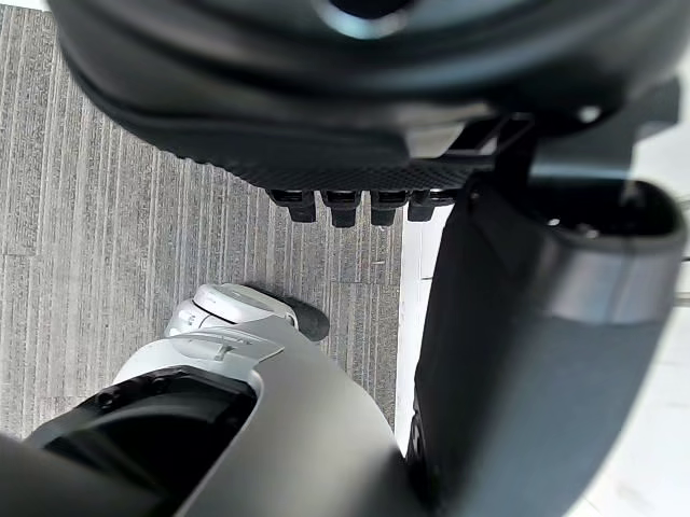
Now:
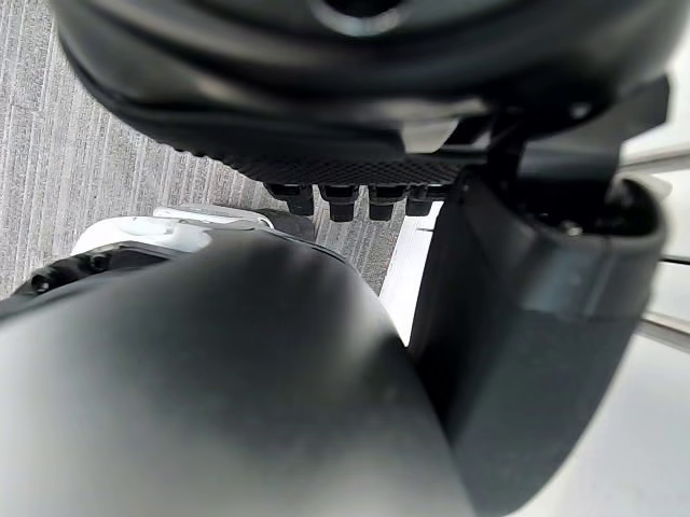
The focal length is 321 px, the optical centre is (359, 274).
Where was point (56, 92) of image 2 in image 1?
[53, 234]
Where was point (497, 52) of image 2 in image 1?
on the gripper
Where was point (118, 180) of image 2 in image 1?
[128, 305]
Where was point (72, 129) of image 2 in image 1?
[74, 267]
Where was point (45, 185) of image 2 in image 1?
[48, 329]
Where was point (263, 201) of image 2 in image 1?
[274, 289]
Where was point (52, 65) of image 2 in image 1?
[45, 210]
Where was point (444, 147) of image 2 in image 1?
on the gripper
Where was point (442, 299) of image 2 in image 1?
on the gripper
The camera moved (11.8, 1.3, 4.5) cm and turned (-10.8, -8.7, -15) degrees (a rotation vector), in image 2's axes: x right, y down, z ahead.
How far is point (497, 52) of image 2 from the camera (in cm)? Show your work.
Same point in image 1: it moves with the camera, so can't triangulate
Estimated depth ≈ 4.0 cm
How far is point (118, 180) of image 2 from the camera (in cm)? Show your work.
Same point in image 1: (128, 305)
Lens distortion: small
Without the rotation = (128, 305) rotated by (10.8, 8.7, 15) degrees = (199, 194)
Disparity in x = 199 - 118 = 81 px
Pixels from centre = 199 - 359 = -160 px
Depth = (focal length * move right - pixels from centre * move ahead) / disparity = (321 * 11.8 - (-160) * 4.5) / 81 = (3787.8 - (-720)) / 81 = 4507.8 / 81 = 55.7 cm
